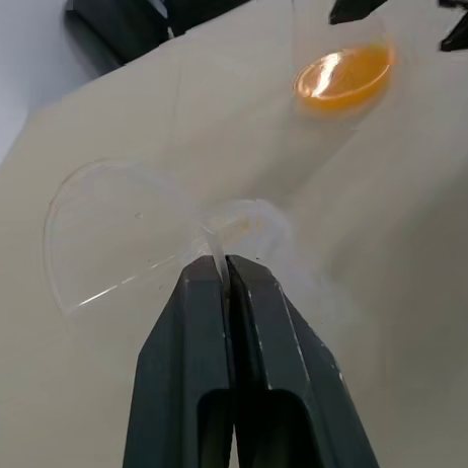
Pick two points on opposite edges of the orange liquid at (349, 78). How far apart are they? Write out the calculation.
Real size ≈ 9.1 cm
Edge pixels: (295, 92), (389, 69)
Size in pixels = √((389 - 295)² + (92 - 69)²) = 97 px
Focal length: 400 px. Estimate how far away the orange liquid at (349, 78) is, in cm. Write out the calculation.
Distance = focal length × real size / size in pixels = 400 × 9.1 / 97 = 37.5 cm
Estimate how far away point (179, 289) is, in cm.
7.6
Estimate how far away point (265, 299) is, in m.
0.072
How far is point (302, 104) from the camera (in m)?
0.408
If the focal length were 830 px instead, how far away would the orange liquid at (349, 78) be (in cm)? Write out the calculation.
Distance = focal length × real size / size in pixels = 830 × 9.1 / 97 = 77.9 cm
